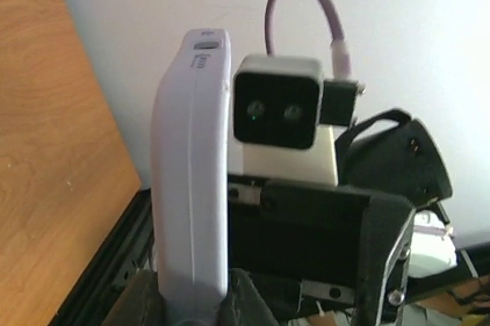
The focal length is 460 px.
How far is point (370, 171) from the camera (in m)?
0.290
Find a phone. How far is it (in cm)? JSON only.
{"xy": [192, 165], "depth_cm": 6.9}
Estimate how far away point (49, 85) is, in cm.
59.8
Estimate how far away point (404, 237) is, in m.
0.193
